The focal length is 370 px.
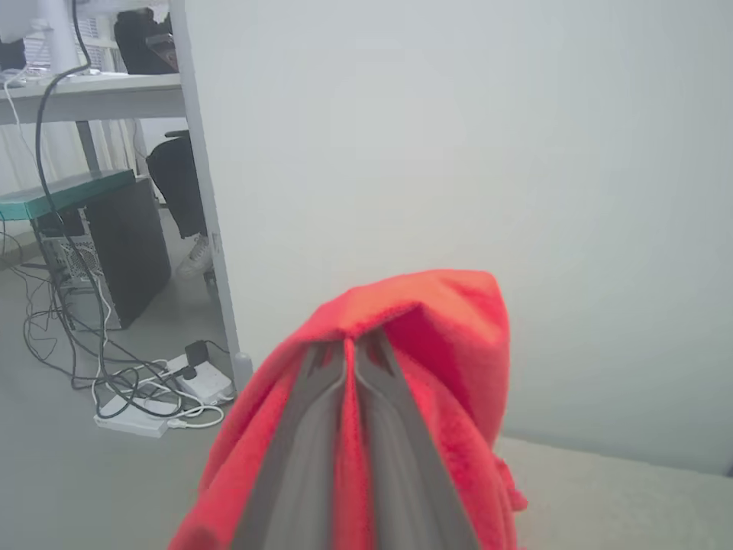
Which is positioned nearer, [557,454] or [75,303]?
[557,454]

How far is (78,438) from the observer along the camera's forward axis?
2.729 ft

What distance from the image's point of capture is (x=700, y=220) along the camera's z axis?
1.604 ft

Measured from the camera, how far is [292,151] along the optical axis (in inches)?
22.66

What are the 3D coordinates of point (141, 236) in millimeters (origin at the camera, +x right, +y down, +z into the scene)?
(-868, -151, 1425)

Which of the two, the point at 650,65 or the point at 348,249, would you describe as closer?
the point at 650,65

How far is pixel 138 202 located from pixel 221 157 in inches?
40.82

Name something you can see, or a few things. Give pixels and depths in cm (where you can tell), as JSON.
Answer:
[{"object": "garment", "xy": [447, 321]}, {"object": "desk", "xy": [20, 92], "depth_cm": 64.9}, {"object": "computer tower", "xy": [119, 244], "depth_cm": 126.3}]

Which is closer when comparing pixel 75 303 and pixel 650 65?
pixel 650 65

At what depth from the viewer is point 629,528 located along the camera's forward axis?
1.034 ft

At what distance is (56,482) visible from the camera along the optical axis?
0.724m

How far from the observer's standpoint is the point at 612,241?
0.524 meters

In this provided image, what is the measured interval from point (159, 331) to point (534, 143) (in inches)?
51.02

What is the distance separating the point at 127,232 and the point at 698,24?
5.016 ft

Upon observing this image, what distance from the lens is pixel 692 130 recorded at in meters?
0.455

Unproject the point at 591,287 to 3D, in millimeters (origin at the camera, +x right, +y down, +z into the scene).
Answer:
(331, 18, 553)

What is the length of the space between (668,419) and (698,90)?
497 millimetres

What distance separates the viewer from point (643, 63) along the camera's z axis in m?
0.442
